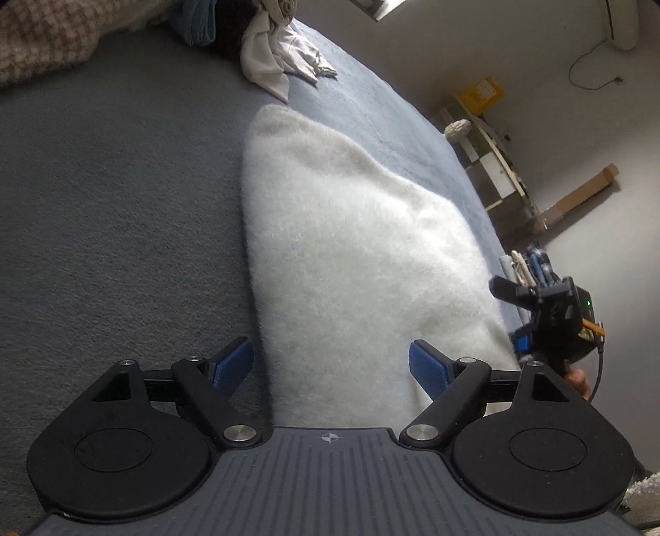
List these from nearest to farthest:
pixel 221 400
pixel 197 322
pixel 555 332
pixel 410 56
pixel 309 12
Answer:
pixel 221 400
pixel 197 322
pixel 555 332
pixel 309 12
pixel 410 56

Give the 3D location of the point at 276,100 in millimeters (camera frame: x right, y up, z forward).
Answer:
(-65, 203, 324)

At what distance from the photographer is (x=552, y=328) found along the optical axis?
0.222m

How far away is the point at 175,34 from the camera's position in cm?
25.3

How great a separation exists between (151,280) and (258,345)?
7.1 cm

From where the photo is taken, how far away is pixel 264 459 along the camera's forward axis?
0.055 meters

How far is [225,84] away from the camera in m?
0.272

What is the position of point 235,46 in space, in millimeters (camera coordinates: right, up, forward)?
(-118, 277, 294)

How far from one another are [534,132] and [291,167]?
7.458 feet

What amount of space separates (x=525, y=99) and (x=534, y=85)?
0.147m

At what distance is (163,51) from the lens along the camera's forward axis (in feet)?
0.744

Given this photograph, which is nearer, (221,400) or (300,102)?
(221,400)

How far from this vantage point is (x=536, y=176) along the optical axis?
5.555ft

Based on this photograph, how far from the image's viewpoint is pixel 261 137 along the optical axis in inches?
8.32

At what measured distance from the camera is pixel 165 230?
6.50 inches

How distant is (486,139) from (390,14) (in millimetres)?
889

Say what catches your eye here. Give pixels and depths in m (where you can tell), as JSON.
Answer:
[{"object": "folded white fleece", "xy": [351, 256]}, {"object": "grey bed", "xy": [103, 215], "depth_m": 0.139}]

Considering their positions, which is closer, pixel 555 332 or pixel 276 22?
pixel 555 332
